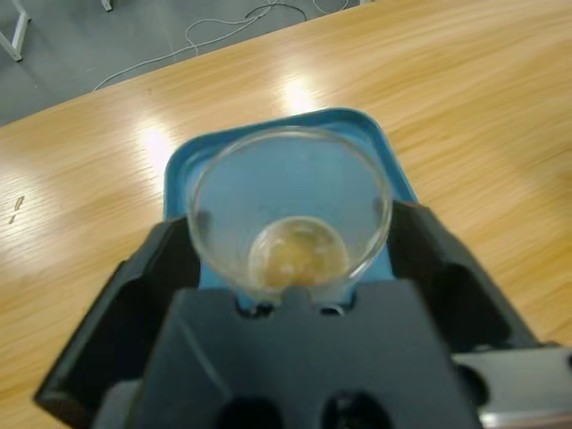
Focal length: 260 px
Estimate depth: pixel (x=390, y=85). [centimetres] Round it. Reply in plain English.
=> Pixel (x=390, y=85) sits 24 cm from the camera.
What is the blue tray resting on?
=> A light wooden table
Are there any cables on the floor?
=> Yes, there are cables lying on the grey floor.
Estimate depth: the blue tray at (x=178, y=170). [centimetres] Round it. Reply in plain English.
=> The camera sees the blue tray at (x=178, y=170) at a depth of 21 cm.
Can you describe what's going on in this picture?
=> A dark gripper holds a clear cup above a blue tray on a light wooden table, with a grey floor and cables in the background.
